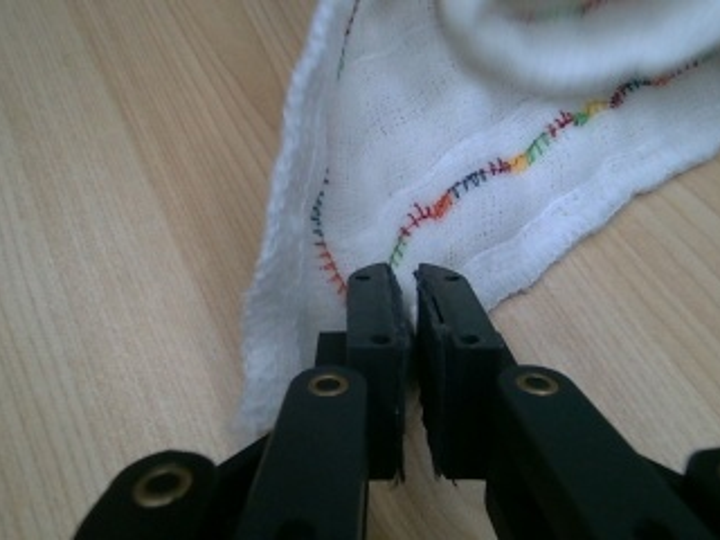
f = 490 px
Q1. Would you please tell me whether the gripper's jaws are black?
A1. Yes, the gripper's jaws are black.

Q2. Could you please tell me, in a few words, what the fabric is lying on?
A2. On a light wood-grain surface.

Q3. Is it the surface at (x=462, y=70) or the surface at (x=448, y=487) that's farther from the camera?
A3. the surface at (x=462, y=70)

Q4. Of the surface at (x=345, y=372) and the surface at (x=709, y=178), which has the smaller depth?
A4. The surface at (x=345, y=372), it seems.

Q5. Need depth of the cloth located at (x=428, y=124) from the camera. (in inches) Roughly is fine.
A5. Roughly 5 inches from the viewpoint.

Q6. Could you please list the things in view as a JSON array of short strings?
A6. ["black gripper", "white cloth with colourful stitching", "wooden surface"]

